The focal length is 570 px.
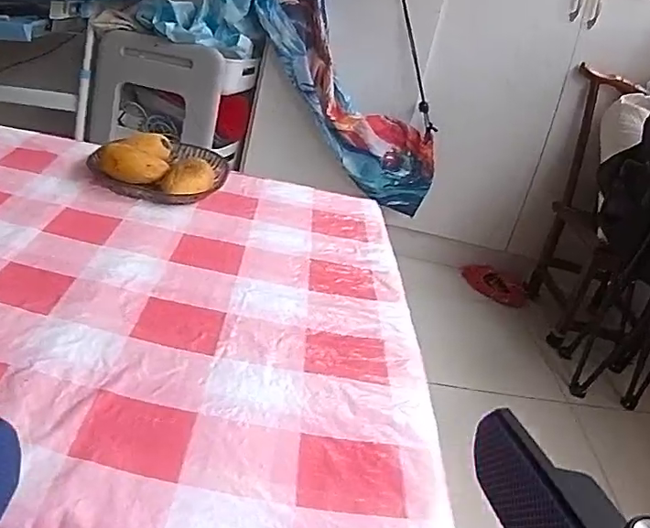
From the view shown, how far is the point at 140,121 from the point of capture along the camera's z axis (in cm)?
134.6

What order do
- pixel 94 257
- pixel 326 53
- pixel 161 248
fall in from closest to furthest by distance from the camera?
pixel 94 257 → pixel 161 248 → pixel 326 53

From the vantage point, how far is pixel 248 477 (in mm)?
262

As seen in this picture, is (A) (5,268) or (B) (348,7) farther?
(B) (348,7)

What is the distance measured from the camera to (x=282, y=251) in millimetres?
496

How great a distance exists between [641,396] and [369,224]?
3.326 ft

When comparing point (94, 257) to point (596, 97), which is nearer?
point (94, 257)

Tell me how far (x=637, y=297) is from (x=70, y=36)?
1717 millimetres

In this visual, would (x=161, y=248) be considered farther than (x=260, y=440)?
Yes

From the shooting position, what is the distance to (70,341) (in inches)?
12.45

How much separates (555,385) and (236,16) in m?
1.141

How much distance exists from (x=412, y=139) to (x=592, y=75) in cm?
55.2

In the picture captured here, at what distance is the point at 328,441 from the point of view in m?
0.299

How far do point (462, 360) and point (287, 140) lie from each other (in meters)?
0.683

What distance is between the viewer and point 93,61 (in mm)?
1290

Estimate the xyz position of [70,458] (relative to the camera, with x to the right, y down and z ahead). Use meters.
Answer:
(-0.119, 0.094, 0.238)

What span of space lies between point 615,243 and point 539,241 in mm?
448

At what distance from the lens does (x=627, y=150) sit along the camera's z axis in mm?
1138

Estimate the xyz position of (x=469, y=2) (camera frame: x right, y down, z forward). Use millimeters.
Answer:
(377, -646, 1272)

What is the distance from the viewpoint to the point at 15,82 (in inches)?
56.89

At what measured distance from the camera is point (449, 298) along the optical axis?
1.463m

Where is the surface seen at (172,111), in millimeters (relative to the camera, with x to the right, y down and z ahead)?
(-368, -377, 1312)

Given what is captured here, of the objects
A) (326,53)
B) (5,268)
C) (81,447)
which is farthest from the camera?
(326,53)
